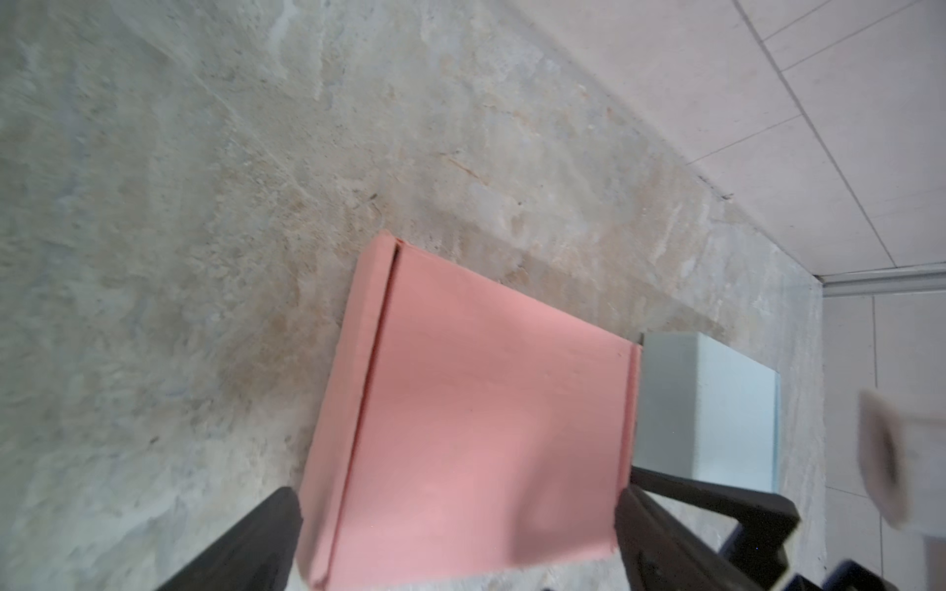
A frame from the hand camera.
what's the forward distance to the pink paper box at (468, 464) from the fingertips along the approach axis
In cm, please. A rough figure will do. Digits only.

3

